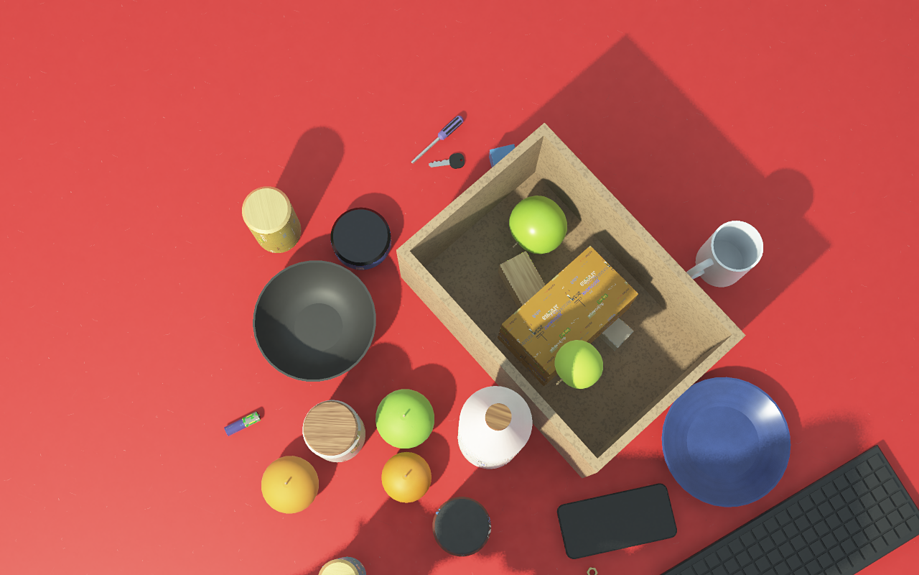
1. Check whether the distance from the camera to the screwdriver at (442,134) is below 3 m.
Yes
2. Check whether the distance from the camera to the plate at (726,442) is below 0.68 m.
No
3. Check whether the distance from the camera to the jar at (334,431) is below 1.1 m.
No
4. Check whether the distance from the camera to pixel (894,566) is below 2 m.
Yes
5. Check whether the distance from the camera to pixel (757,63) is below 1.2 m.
No
